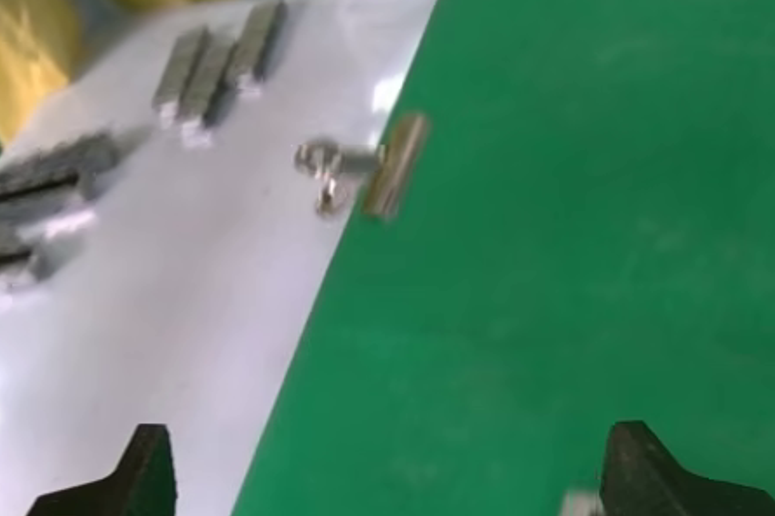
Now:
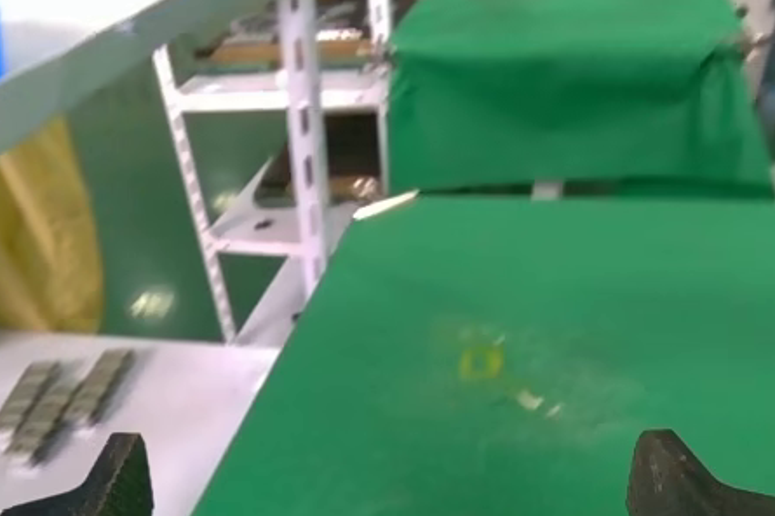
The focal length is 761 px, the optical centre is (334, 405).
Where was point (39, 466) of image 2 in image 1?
[210, 130]
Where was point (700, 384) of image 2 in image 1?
out of view
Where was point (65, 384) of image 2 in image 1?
[220, 46]
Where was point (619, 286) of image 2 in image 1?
out of view
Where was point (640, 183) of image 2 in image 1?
out of view
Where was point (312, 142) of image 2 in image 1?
out of view
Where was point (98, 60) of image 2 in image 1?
out of view
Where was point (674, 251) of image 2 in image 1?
out of view
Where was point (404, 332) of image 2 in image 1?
out of view
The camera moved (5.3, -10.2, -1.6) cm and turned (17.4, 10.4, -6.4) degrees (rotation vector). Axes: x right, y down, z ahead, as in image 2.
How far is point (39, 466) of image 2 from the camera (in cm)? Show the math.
In image 1: (210, 130)
Lens distortion: small
Corrected for the turn = (210, 130) rotated by (-17.4, -10.4, 6.4) degrees = (93, 347)
Disparity in y = 347 - 466 = -119 px
Pixels from centre = 347 - 405 = -58 px
Depth = (focal length * move down - pixels from centre * move ahead) / disparity = (761 * (-10.2) - (-58) * (-1.6)) / (-119) = (-7762.2 - 92.8) / (-119) = -7855 / (-119) = 66.0 cm
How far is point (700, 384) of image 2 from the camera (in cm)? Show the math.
In image 1: out of view, so can't triangulate
Estimated depth: about 50.9 cm
